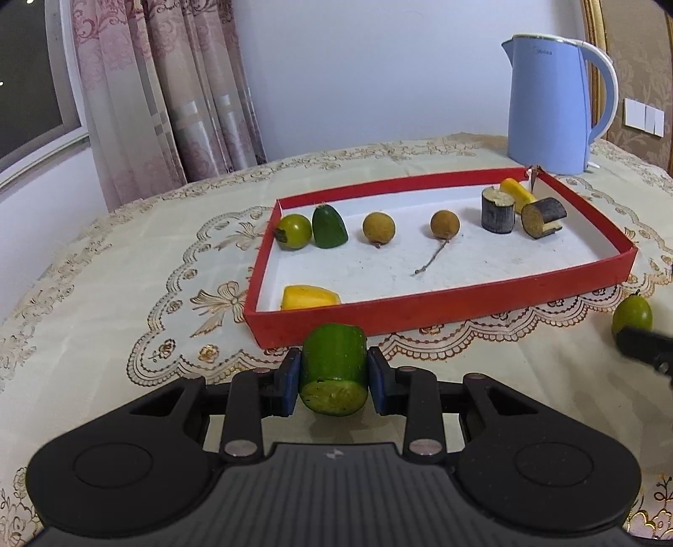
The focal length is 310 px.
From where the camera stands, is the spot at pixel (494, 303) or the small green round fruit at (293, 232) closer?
the spot at pixel (494, 303)
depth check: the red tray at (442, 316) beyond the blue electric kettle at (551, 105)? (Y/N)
N
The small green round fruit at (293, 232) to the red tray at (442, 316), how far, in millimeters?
160 mm
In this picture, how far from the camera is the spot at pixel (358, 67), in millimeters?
996 mm
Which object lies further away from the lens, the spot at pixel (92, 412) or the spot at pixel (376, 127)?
the spot at pixel (376, 127)
